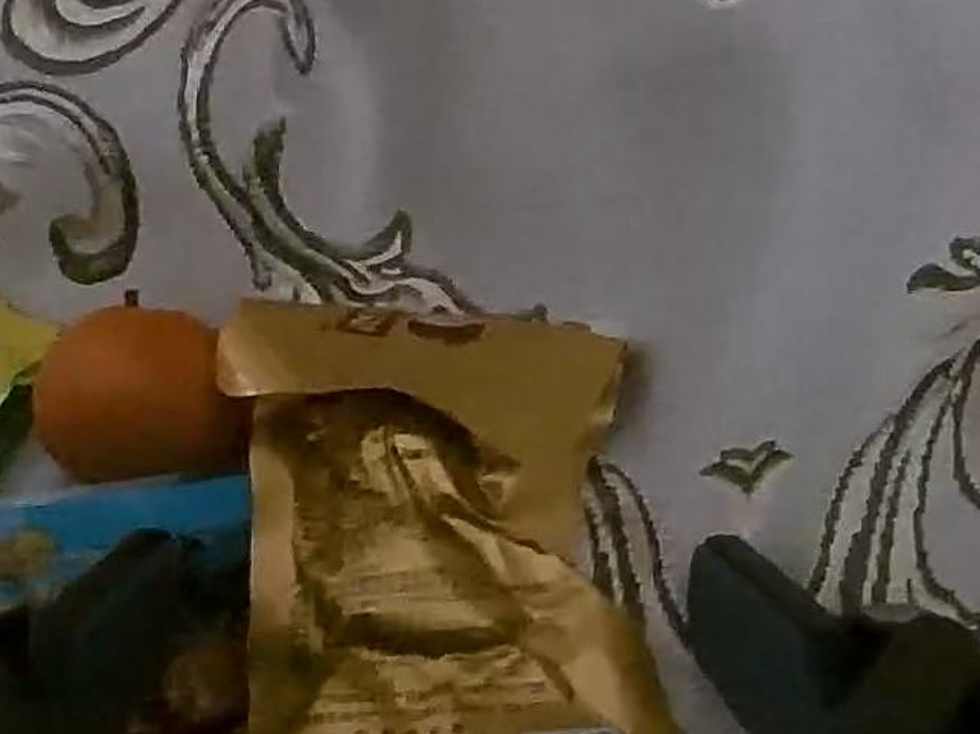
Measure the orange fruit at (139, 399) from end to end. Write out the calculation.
Real span ≈ 3.0 cm
Opposite edges: (131, 302), (146, 478)
Span in the image = sqrt((146 - 131)^2 + (478 - 302)^2) = 177 px
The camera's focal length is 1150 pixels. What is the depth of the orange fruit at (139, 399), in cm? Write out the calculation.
Depth = focal length * real span / span in the image = 1150 * 3.0 / 177 = 19.5 cm
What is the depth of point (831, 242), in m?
0.17
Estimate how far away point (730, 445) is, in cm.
17.2
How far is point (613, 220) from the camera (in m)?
0.18
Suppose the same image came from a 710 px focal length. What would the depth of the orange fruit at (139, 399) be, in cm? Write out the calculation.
Depth = focal length * real span / span in the image = 710 * 3.0 / 177 = 12.0 cm
